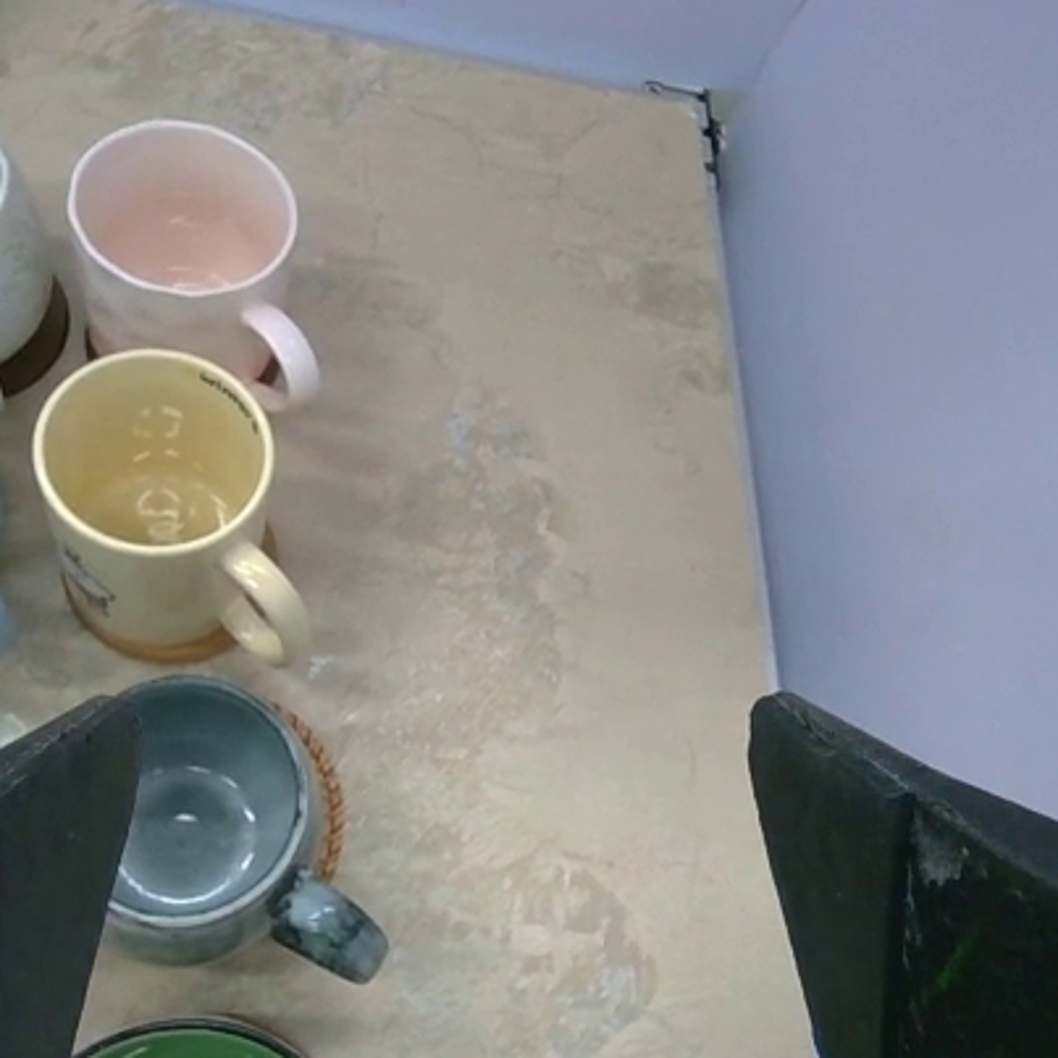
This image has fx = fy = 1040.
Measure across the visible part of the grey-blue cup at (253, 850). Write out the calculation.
True size ≈ 7.6 cm
Opposite edges: (248, 941), (263, 705)
Size in the image = sqrt((263 - 248)^2 + (941 - 705)^2) = 236 px
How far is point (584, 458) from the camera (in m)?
0.520
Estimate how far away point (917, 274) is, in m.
0.472
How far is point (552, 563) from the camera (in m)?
0.493
